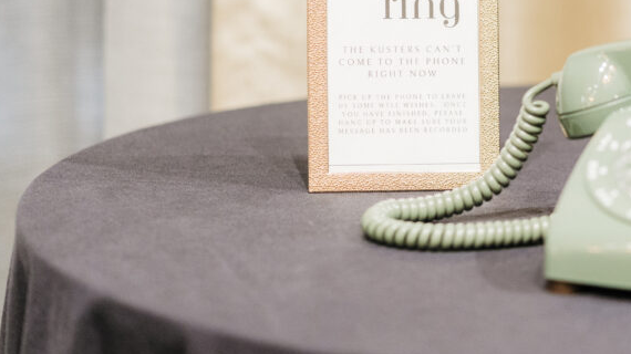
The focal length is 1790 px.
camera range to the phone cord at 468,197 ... 117.0 centimeters
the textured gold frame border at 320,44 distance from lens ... 122.9 centimeters
